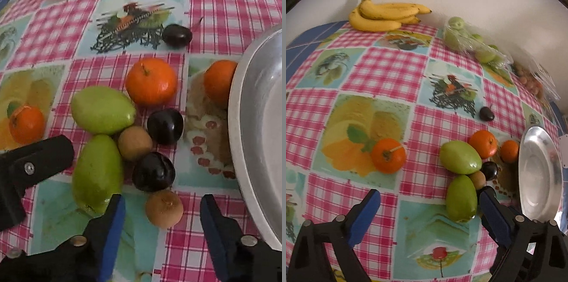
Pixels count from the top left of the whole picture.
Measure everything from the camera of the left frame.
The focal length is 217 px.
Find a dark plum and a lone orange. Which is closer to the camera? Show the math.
Dark plum: pixel (153, 172), depth: about 14.1 cm
Lone orange: pixel (27, 125), depth: about 16.9 cm
Compare the depths: 14.1 < 16.9
Closer to the camera: dark plum
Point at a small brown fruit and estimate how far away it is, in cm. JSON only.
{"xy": [164, 208], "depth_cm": 13.5}
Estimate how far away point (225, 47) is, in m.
0.189
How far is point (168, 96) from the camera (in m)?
0.161
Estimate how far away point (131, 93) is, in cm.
16.1
